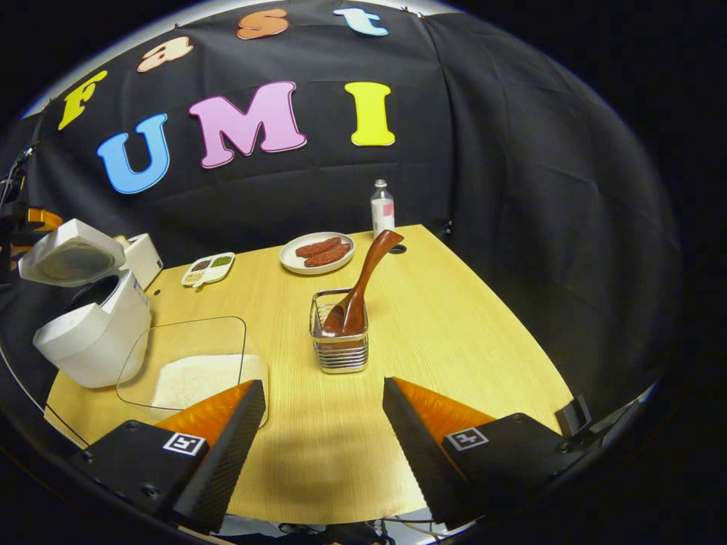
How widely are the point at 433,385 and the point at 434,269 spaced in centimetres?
32.1

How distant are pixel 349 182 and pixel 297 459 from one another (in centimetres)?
85.4

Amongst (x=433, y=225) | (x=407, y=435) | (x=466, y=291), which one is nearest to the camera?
(x=407, y=435)

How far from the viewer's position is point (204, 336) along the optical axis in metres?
0.38

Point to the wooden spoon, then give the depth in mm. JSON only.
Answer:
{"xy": [361, 280], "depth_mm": 335}

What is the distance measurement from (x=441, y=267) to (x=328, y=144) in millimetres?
567

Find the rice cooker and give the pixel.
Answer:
(93, 322)

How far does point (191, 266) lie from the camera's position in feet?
2.08

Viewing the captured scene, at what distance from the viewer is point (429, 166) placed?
2.793ft

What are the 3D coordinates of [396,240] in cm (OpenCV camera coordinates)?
(4.6, -4.9, 33.0)

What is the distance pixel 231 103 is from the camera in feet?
1.67

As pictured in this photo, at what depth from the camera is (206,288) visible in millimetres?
551

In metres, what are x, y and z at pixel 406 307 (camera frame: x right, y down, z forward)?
(0.082, 0.074, 0.451)

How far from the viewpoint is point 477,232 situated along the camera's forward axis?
0.90m

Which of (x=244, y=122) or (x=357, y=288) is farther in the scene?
(x=244, y=122)

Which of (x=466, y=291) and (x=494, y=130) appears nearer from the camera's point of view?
(x=466, y=291)

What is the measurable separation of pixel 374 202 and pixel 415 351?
441mm

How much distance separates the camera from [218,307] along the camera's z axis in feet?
1.57

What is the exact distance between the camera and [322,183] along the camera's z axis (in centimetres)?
77.2
